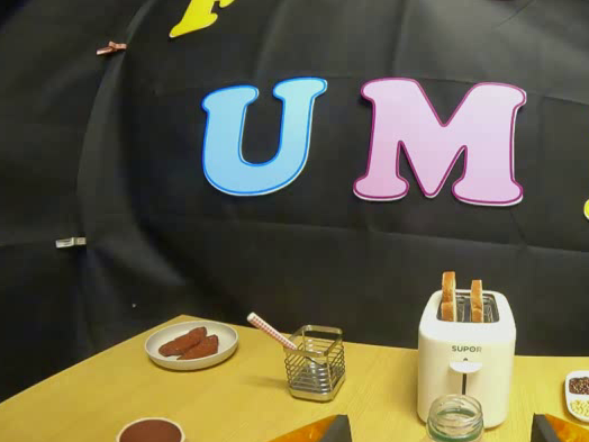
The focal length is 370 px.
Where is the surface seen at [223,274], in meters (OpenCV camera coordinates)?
(-0.192, 0.150, 0.950)

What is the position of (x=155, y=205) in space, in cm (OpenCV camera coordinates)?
(-42.6, -6.6, 105.7)

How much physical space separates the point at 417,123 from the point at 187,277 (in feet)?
2.534

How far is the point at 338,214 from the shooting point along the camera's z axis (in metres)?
0.782

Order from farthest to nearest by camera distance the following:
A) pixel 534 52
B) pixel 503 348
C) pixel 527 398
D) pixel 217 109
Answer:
pixel 217 109, pixel 534 52, pixel 527 398, pixel 503 348

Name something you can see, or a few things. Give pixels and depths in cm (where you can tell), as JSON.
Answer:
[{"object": "wire holder", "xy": [315, 363]}, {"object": "wooden table", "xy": [55, 426]}, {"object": "white toaster", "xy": [464, 355], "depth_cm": 35.2}]

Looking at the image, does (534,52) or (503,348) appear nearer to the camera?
(503,348)

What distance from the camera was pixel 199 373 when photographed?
2.055 ft

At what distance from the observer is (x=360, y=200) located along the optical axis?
2.492 feet

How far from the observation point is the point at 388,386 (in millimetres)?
504

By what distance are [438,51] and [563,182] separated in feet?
1.399

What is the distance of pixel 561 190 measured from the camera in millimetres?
585

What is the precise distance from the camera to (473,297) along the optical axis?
435 mm

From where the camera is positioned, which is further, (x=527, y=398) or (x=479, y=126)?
(x=479, y=126)

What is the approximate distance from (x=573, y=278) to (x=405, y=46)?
690 millimetres

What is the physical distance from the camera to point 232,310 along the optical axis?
3.129 feet

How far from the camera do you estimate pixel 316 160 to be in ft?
2.636

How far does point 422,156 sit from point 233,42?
2.205 feet
